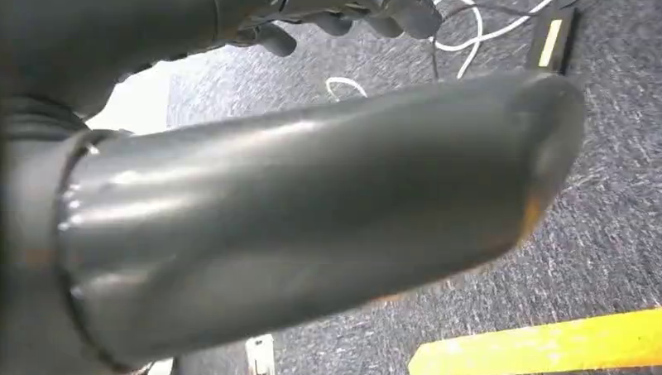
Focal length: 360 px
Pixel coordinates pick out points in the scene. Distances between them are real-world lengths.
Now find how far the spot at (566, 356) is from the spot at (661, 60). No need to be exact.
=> 37cm.
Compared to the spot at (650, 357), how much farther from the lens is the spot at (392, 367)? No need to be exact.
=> 23cm.
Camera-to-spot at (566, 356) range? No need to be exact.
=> 41cm.
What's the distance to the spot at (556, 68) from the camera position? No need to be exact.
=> 46cm.
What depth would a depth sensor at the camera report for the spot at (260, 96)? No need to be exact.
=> 105cm.
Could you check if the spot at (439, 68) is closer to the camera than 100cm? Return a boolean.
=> True
